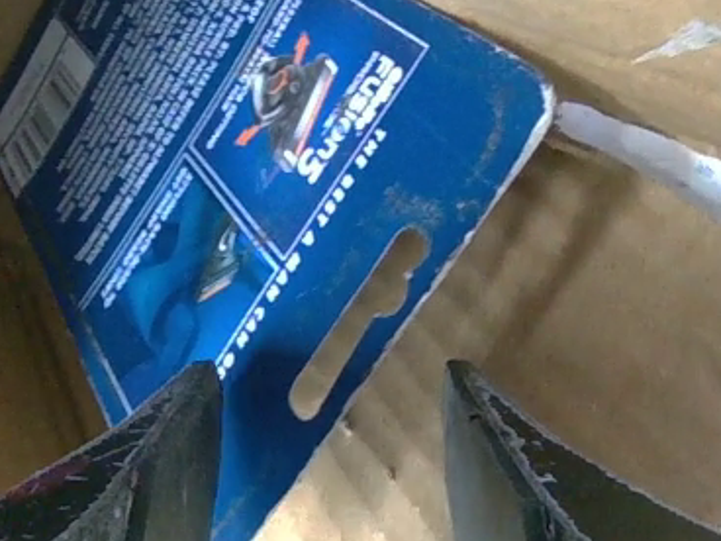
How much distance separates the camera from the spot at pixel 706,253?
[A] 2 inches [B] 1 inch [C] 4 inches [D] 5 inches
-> [D]
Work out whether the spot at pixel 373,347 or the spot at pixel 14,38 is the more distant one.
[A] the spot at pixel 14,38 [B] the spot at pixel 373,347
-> [A]
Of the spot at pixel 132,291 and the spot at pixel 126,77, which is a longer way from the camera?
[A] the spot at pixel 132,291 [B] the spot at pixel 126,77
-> [B]
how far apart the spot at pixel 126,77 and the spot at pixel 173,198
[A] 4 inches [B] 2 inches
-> [B]
